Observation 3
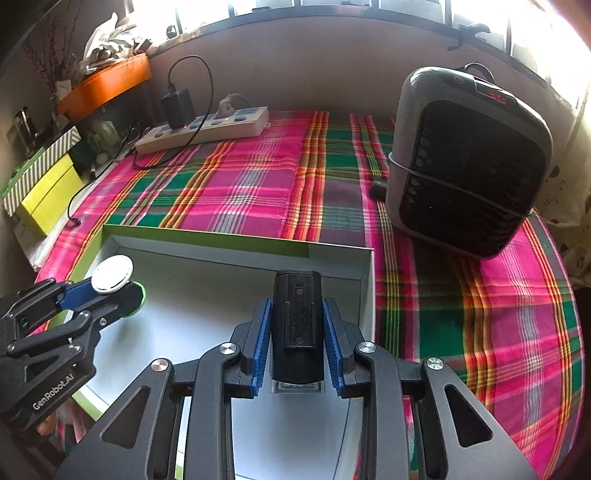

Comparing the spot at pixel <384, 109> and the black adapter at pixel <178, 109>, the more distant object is the spot at pixel <384, 109>.
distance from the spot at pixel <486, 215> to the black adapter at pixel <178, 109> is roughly 420 millimeters
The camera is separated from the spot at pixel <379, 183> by 201 millimeters.
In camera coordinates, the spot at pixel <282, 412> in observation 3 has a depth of 102 millimeters.
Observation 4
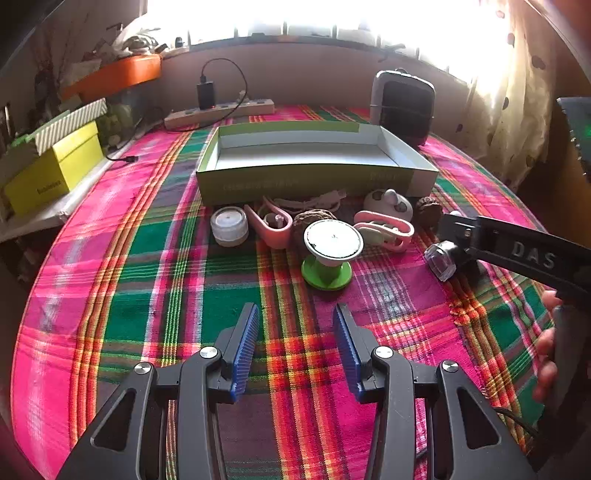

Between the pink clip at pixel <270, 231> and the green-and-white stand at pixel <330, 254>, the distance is 51 millimeters.
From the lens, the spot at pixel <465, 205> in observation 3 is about 115 millimeters away.
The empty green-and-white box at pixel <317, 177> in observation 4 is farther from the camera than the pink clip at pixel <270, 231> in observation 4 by 33 millimeters.
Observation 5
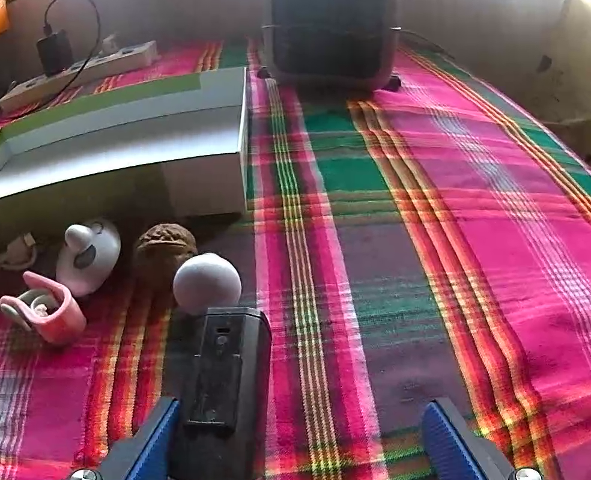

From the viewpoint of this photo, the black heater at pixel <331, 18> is 271 millimeters away.
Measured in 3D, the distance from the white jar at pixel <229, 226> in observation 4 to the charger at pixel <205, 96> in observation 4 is 435 millimeters.
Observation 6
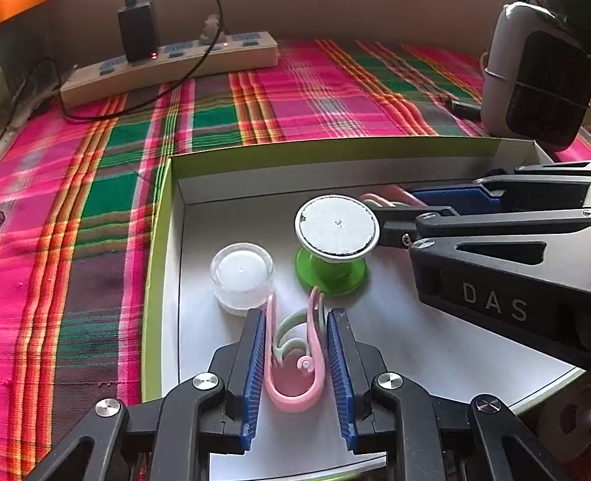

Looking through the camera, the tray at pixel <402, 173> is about 185 millimeters away.
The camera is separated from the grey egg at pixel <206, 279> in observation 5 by 130 millimeters.
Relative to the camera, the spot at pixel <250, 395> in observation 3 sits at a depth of 65 millimeters.
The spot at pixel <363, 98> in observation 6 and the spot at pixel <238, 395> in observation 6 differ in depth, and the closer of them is the spot at pixel <238, 395> in observation 6.
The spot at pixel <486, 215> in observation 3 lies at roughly 109 millimeters from the camera.
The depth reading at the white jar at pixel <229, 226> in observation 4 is 152 millimeters.
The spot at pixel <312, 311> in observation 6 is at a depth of 123 millimeters.
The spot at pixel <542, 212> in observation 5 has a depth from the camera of 197 millimeters.
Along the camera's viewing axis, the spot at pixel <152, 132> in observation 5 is 266 millimeters out.
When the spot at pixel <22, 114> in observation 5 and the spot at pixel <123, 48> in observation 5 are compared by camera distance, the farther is the spot at pixel <123, 48> in observation 5.
